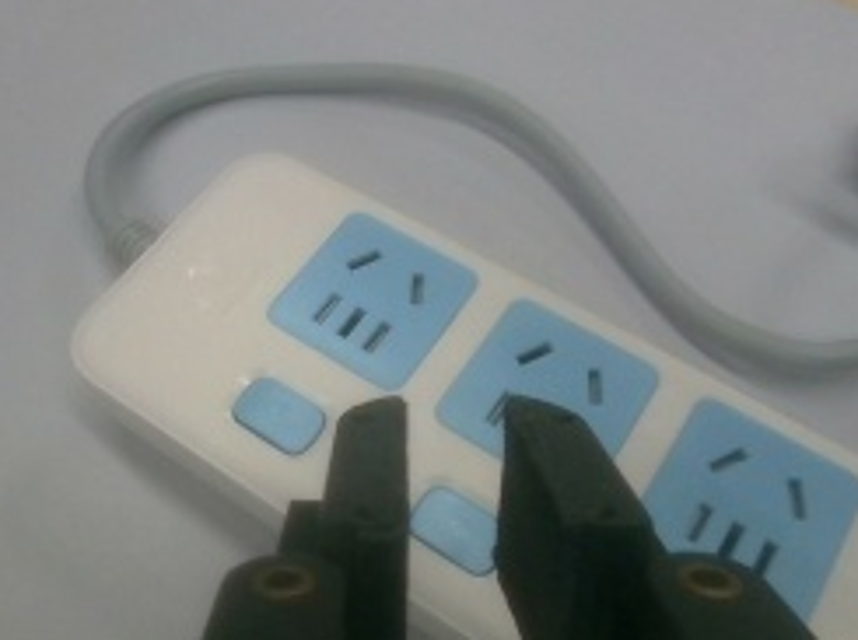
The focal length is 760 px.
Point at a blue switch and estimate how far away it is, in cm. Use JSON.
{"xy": [457, 526], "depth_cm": 14.1}
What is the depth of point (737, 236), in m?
0.203
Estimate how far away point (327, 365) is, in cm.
15.6
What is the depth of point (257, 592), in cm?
6.9
